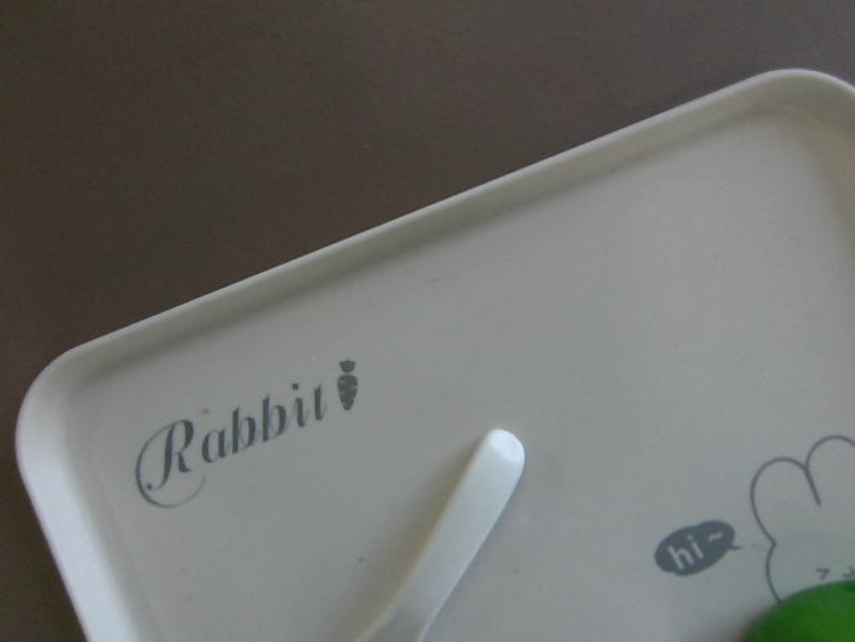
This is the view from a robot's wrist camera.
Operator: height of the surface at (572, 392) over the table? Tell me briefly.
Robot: Its height is 0.0cm.
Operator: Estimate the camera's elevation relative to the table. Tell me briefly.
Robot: The camera is at 21.6cm.
